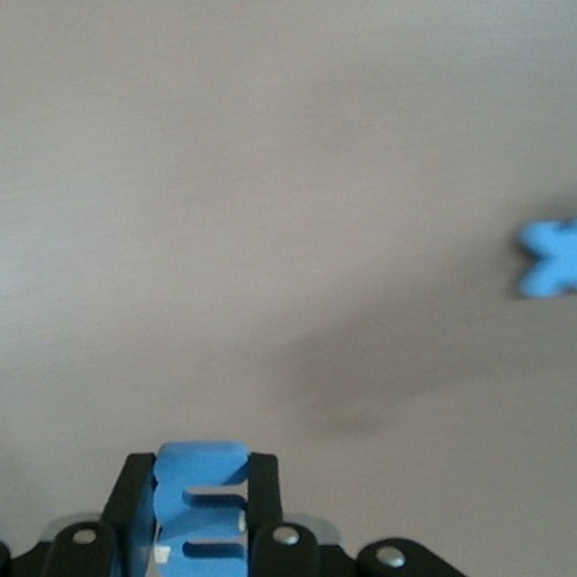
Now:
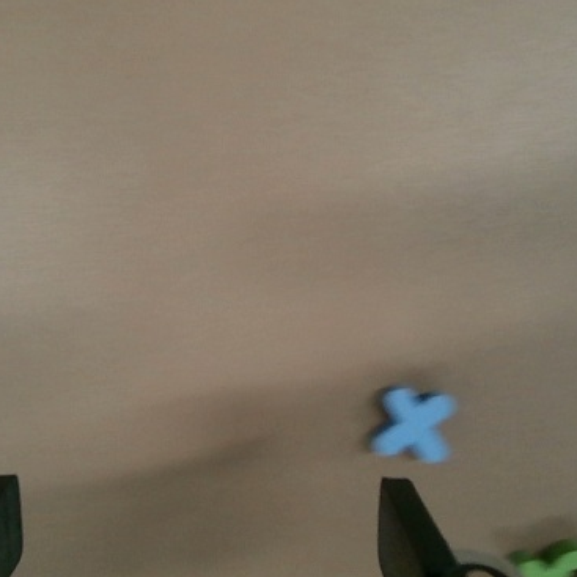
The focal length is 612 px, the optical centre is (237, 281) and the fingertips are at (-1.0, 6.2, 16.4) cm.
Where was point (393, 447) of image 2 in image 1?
[549, 285]
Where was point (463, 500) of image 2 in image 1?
out of view
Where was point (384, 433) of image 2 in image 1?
[533, 273]
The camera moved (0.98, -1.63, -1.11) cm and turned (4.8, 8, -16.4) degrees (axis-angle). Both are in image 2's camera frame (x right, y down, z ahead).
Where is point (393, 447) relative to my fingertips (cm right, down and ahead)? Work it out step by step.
Same point in image 1: (549, 285)
Lens distortion: small
Without the rotation = (549, 285) rotated by (-4.8, -8, 16.4) degrees = (431, 406)
Shift in y = 406 - 447 = -41 px
Pixels from centre = 406 - 281 = 125 px
Depth = (focal length * move down - pixels from centre * move ahead) / shift = (612 * (-1.63) - 125 * (-1.11)) / (-41) = (-997.56 - (-138.75)) / (-41) = -858.81 / (-41) = 20.9 cm
Right of the camera = (x - centre x) * depth / focal length = (393 - 237) * 20.9 / 612 = 5.3 cm
Down from the camera = (y - centre y) * depth / focal length = (447 - 281) * 20.9 / 612 = 5.7 cm
Offset = (right, down, depth) - fingertips = (5.3, 5.7, 20.9) - (-1.0, 6.2, 16.4) = (6.3, -0.5, 4.5) cm
Would the fingertips close on that exact spot? no
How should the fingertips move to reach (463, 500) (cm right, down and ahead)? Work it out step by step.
Same point in image 1: out of view, so can't triangulate
Estimated depth ~ 22.0 cm
Right of the camera = (x - centre x) * depth / focal length = (463 - 237) * 22.0 / 612 = 8.1 cm
Down from the camera = (y - centre y) * depth / focal length = (500 - 281) * 22.0 / 612 = 7.9 cm
Offset = (right, down, depth) - fingertips = (8.1, 7.9, 22.0) - (-1.0, 6.2, 16.4) = (9.1, 1.7, 5.6) cm
Would the fingertips close on that exact spot? no
